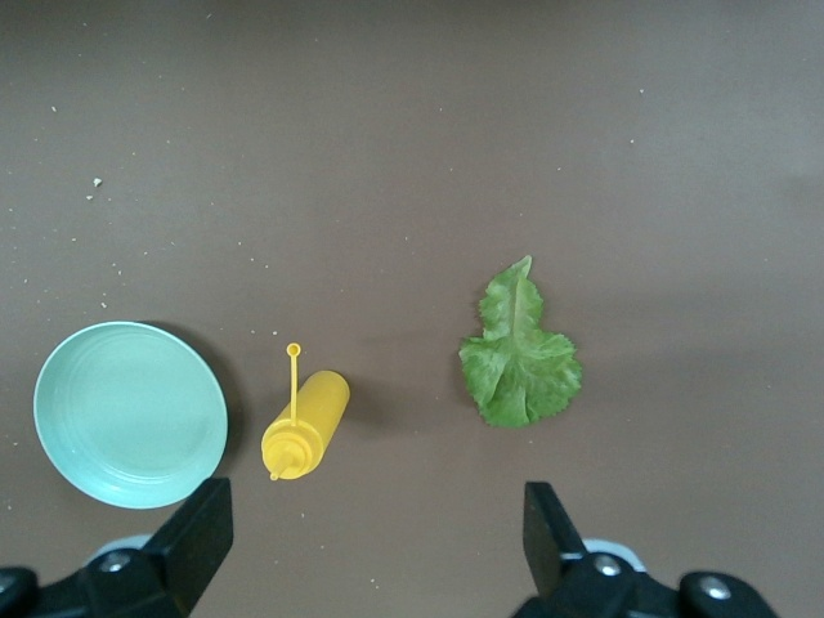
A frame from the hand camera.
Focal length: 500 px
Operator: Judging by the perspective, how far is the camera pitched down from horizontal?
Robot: 81°
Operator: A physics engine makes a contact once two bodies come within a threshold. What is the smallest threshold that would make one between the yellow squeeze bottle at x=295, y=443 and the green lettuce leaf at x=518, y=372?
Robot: 4 inches
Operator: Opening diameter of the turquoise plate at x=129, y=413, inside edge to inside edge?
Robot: 7 inches
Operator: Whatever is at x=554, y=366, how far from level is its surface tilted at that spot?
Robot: 13°
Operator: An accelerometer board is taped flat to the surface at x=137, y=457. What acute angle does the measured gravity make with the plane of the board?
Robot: 89°
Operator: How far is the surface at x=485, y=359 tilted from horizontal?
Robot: 14°
